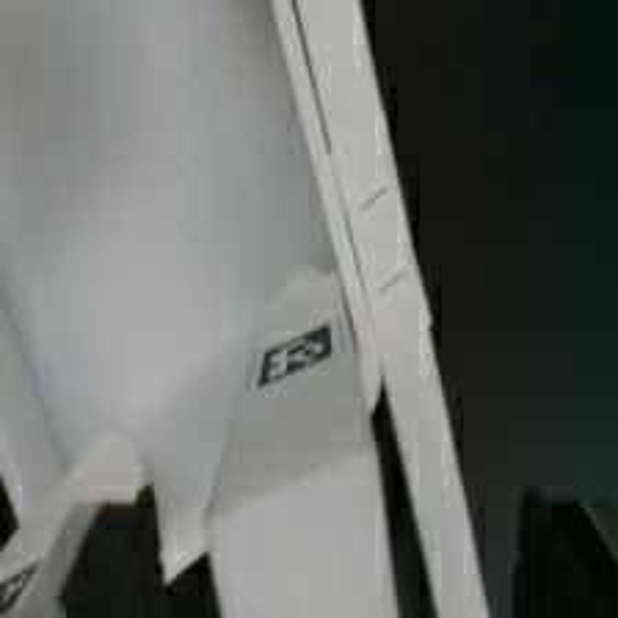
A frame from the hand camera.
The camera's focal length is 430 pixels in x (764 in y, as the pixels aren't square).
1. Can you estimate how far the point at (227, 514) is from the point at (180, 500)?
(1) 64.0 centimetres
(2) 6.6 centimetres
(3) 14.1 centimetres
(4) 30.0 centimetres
(3)
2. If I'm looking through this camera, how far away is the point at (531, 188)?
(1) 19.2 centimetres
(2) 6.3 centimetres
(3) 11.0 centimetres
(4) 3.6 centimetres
(1)
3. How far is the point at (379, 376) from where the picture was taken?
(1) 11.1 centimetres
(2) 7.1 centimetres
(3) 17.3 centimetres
(3)
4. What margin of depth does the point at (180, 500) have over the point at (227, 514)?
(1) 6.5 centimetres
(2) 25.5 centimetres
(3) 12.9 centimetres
(3)
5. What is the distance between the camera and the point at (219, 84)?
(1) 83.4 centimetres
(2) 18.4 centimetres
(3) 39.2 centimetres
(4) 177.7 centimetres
(2)
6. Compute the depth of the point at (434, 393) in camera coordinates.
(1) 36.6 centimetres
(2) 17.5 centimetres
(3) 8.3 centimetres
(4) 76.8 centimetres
(2)
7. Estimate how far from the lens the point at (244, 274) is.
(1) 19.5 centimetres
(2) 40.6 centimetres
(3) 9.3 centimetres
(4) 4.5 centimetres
(1)
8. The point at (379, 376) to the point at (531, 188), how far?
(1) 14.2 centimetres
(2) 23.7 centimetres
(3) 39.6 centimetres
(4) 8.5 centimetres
(4)
